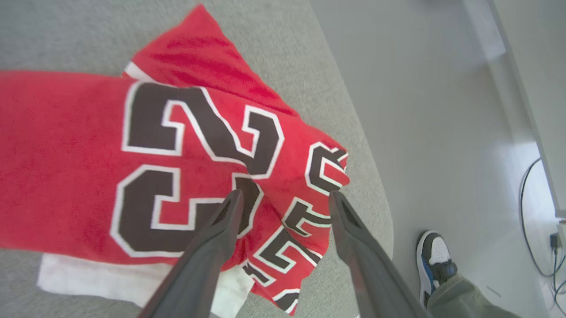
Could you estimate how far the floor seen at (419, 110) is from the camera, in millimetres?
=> 454
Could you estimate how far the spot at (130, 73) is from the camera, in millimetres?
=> 127
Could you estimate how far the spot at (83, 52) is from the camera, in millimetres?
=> 137
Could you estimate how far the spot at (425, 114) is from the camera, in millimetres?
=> 455
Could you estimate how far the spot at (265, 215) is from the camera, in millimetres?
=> 139
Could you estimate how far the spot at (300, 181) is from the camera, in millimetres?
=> 136
